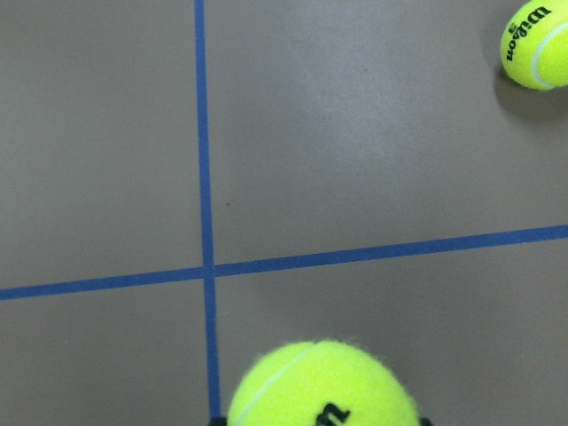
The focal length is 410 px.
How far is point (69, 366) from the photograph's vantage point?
360mm

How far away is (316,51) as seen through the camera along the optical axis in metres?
0.390

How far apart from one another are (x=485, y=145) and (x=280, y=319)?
22.5 centimetres

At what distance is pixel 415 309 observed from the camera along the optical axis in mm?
323

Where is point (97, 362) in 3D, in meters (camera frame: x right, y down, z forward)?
(-0.163, 0.132, 0.357)

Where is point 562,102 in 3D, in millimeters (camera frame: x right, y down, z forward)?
(232, -91, 341)

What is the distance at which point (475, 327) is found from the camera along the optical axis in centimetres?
31.2

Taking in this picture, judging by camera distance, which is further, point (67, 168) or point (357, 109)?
point (67, 168)

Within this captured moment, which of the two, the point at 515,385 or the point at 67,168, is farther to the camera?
the point at 67,168

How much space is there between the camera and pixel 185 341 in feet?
1.141

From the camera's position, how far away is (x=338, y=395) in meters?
0.135

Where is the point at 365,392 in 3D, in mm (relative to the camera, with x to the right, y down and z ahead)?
(27, 61, 137)

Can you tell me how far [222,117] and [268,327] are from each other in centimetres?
19.8

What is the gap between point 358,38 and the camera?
0.386 meters

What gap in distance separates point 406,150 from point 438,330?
150 millimetres

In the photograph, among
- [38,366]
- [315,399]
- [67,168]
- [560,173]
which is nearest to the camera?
[315,399]

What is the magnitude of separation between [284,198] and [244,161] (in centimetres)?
5.2

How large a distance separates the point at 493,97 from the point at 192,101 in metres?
0.274

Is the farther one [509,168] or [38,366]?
[38,366]

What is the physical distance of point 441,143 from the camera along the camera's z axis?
35.0 centimetres

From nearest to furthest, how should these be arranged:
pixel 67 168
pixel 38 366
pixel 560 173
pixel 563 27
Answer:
1. pixel 563 27
2. pixel 560 173
3. pixel 38 366
4. pixel 67 168

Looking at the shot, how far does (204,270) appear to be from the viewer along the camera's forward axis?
0.359 metres

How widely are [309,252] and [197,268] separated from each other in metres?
0.100
